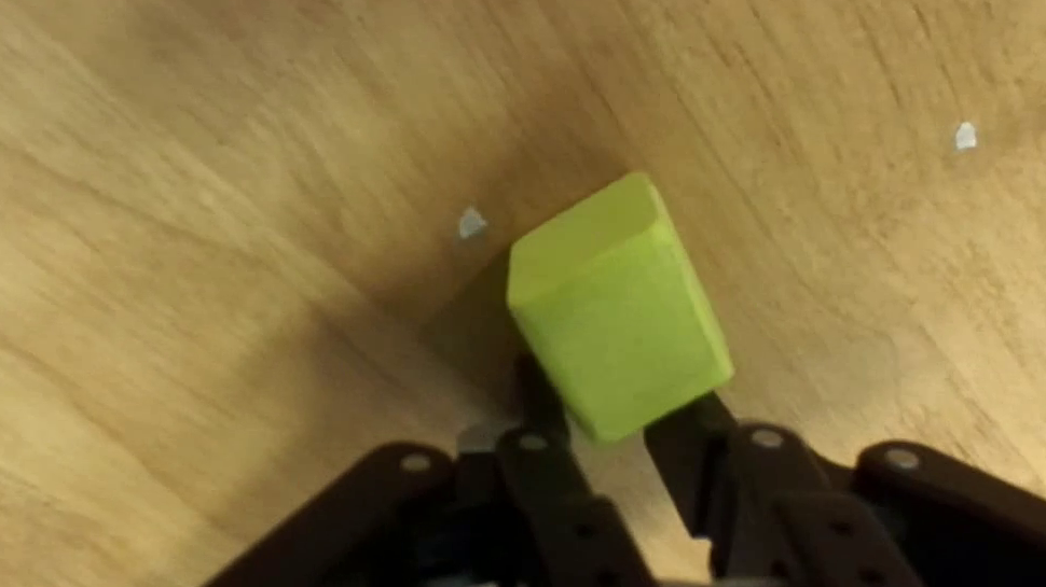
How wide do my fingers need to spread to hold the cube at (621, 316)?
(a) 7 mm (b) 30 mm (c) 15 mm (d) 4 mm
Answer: b
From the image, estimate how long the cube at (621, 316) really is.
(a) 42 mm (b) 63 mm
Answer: a
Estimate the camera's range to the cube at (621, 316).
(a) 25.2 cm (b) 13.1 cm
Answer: b
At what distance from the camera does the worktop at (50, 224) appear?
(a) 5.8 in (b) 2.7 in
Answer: a
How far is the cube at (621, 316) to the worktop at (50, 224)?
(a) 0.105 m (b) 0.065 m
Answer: a
